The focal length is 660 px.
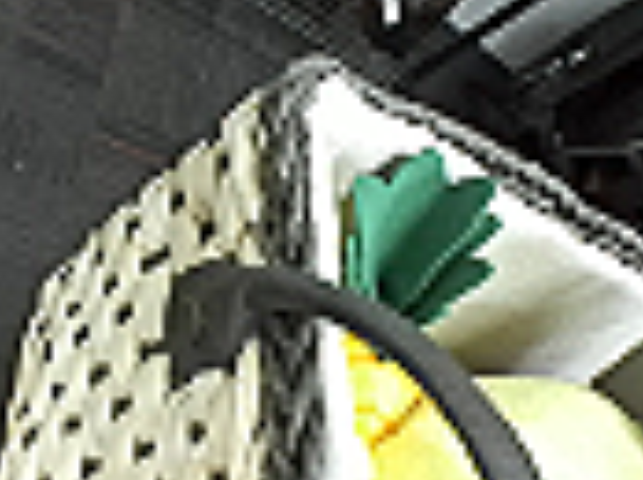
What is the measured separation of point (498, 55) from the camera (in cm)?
170.6

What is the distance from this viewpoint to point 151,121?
1.104m

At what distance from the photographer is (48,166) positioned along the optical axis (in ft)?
3.180

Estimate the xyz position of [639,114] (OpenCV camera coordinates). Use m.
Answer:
(0.575, -0.228, 1.165)

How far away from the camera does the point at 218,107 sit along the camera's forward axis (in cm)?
119.8

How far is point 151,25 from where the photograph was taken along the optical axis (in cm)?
116.4

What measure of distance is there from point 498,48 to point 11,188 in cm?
121.9

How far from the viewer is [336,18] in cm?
144.2

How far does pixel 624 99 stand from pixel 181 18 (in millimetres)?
810

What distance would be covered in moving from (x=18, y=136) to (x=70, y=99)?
104 mm

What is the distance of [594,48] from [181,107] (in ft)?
2.484

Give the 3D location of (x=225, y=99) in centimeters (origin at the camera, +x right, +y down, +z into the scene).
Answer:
(-16.7, -24.8, 121.8)

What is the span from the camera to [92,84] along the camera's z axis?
1057 mm

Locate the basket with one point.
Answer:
[166,417]

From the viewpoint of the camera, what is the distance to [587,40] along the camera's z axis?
122.6cm
